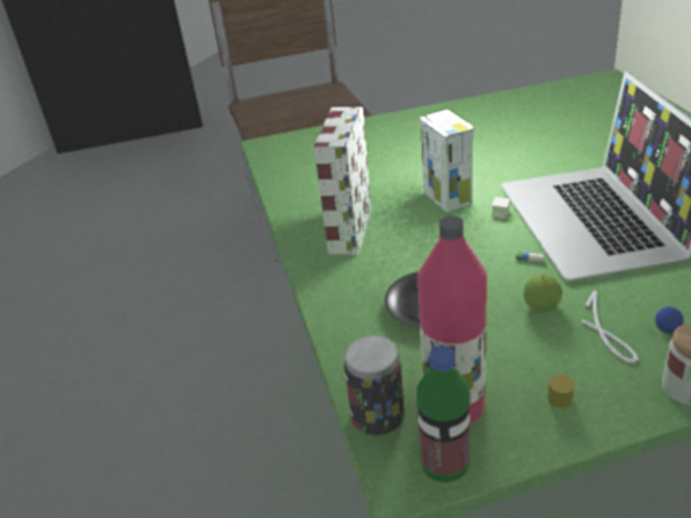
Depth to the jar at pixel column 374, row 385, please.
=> approx. 3.1 feet
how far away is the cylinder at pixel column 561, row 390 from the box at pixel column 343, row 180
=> approx. 1.7 feet
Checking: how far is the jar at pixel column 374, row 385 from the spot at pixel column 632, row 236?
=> approx. 2.1 feet
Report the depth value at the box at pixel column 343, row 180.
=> approx. 4.2 feet
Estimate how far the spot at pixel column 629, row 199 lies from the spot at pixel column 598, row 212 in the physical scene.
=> approx. 0.3 feet
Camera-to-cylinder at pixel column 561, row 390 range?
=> approx. 3.3 feet
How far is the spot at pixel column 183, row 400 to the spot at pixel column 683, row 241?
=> approx. 4.6 feet
